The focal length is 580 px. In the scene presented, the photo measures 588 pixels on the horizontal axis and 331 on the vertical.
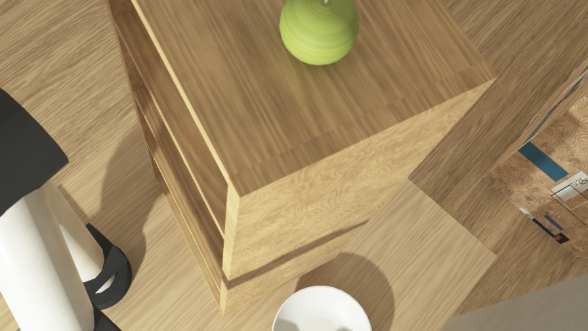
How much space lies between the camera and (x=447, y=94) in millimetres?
457

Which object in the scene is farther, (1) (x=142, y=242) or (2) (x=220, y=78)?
(1) (x=142, y=242)

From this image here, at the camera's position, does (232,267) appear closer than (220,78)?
No

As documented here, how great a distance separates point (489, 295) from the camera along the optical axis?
197.1cm

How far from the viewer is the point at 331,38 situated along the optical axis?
0.409 metres

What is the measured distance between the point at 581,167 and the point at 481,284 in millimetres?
523

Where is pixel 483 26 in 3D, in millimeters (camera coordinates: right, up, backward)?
(790, 577, -2393)

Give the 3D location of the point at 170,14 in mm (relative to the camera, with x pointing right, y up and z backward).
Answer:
(-97, 119, -452)

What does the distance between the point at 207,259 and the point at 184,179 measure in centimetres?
18.4

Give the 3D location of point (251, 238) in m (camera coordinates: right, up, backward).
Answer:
(-0.040, -0.070, -0.547)

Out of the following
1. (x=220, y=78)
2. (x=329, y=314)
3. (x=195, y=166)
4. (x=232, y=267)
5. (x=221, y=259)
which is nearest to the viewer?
(x=220, y=78)

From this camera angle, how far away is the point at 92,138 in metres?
1.992

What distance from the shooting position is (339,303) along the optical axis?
3.460 ft

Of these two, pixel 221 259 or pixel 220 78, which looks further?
pixel 221 259

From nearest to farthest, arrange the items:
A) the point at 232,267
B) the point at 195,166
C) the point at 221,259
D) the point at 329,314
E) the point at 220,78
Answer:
the point at 220,78 → the point at 195,166 → the point at 232,267 → the point at 221,259 → the point at 329,314

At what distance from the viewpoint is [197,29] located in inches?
17.70

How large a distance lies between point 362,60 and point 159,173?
28.38 inches

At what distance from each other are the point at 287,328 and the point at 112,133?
4.013 ft

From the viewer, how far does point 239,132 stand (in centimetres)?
42.2

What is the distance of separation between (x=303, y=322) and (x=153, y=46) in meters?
0.616

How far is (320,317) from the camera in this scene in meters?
1.058

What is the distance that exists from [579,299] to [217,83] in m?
0.791

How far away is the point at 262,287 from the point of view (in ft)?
3.066
